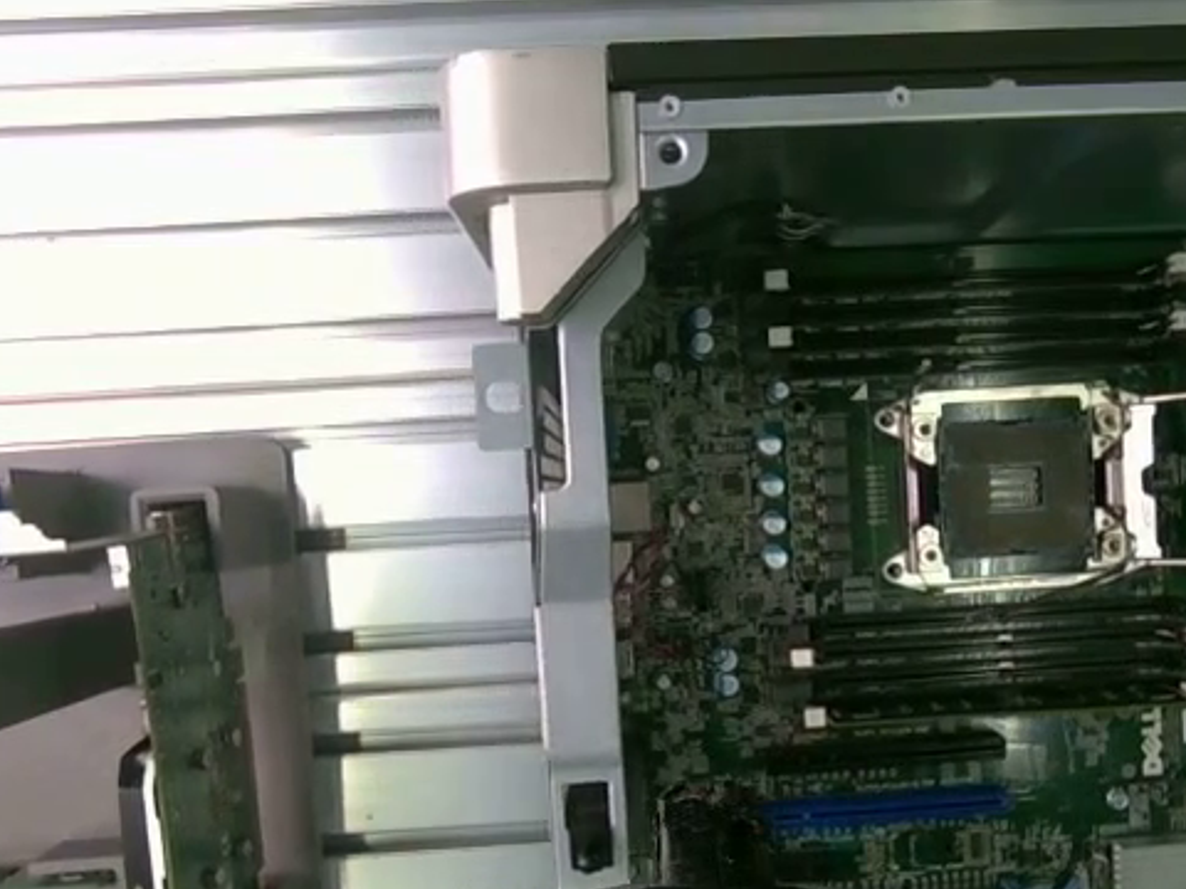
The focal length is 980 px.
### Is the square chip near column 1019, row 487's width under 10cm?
yes

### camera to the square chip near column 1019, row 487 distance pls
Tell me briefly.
Close to 36.0cm.

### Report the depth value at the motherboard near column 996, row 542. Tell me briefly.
The camera is 36.0cm from the motherboard near column 996, row 542.

